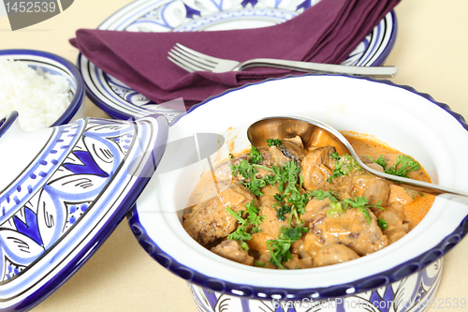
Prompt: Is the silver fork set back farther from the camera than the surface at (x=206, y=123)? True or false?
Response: true

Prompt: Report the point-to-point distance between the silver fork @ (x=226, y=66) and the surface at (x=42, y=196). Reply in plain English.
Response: The vector from the silver fork @ (x=226, y=66) to the surface at (x=42, y=196) has a length of 224 mm.

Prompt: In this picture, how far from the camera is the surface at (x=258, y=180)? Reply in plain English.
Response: In this image, the depth of the surface at (x=258, y=180) is roughly 405 mm.

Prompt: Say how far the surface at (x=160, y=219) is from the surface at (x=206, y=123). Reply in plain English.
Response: The distance separating the surface at (x=160, y=219) and the surface at (x=206, y=123) is roughly 87 mm.

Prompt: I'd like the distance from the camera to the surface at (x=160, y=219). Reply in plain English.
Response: The camera sees the surface at (x=160, y=219) at a depth of 355 mm.

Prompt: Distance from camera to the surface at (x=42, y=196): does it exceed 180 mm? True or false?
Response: true

